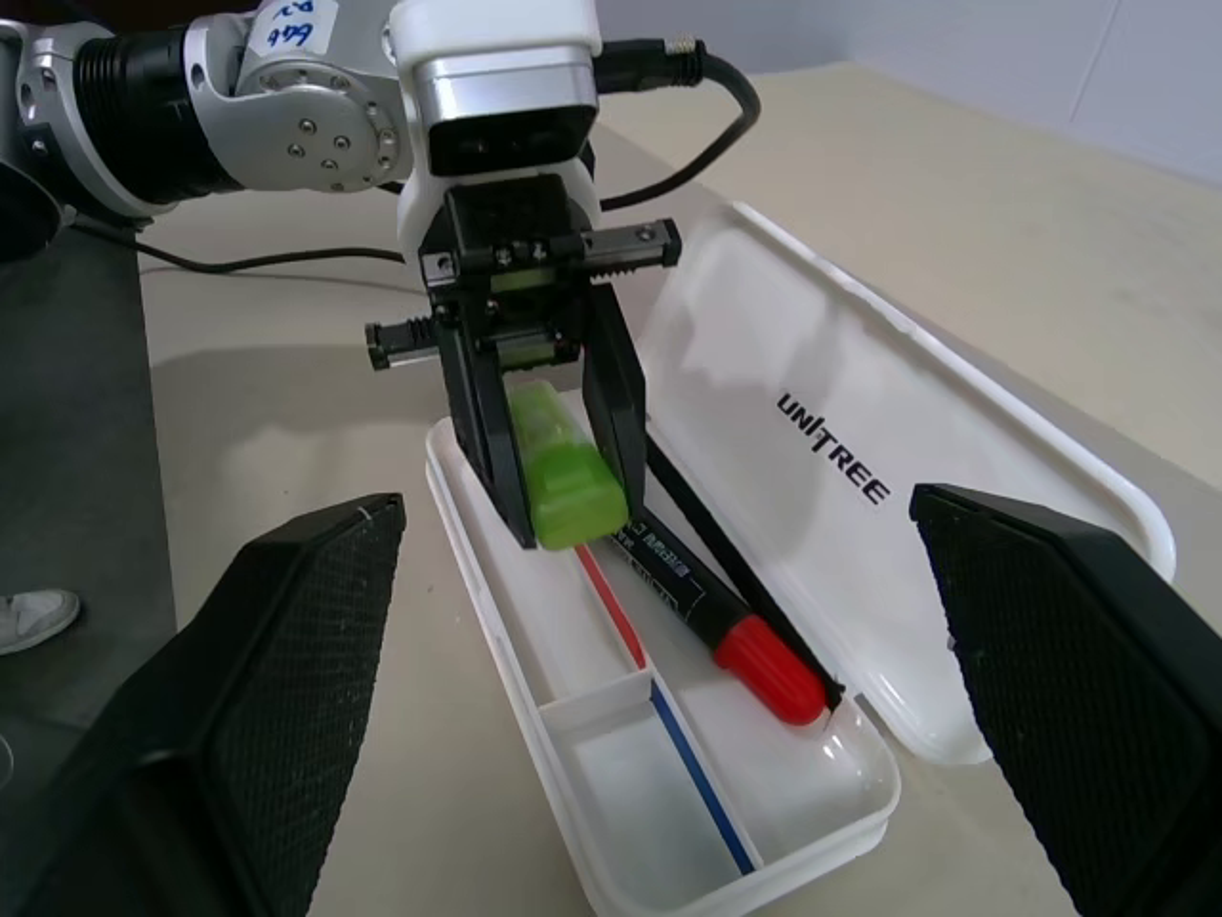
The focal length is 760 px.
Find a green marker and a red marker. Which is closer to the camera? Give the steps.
Green marker: pixel (562, 478), depth ≈ 19.5 cm
Red marker: pixel (736, 642), depth ≈ 22.4 cm
Comparison: 19.5 < 22.4
Closer: green marker
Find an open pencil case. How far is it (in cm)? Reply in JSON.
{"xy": [762, 843], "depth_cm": 19.7}
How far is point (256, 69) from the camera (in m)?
0.236
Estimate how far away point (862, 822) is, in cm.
19.0
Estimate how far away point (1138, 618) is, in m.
0.064
